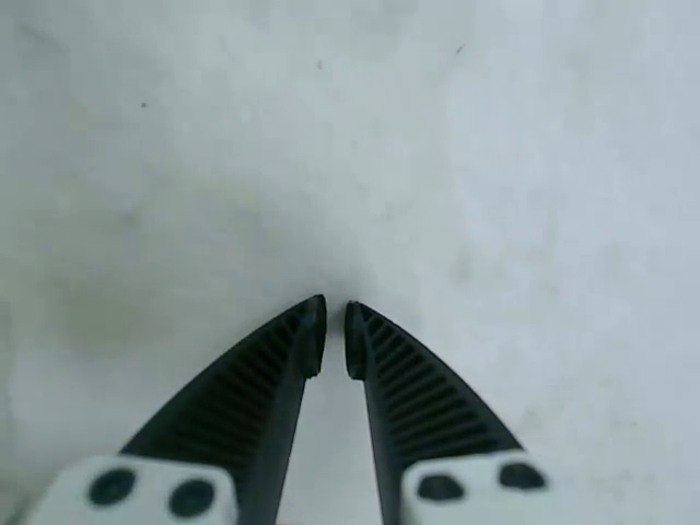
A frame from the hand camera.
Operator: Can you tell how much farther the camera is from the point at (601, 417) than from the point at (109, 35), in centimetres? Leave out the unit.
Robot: 4.2
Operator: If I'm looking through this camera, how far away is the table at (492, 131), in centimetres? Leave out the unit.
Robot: 12.9
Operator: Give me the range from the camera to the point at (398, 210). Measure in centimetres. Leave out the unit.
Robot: 13.4
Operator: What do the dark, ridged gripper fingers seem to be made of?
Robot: Black plastic or rubber
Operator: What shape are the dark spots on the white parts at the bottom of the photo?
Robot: Round or oval
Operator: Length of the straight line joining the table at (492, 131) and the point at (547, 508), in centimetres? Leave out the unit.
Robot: 9.0
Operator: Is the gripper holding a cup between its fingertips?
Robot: No, there is nothing between the fingertips.
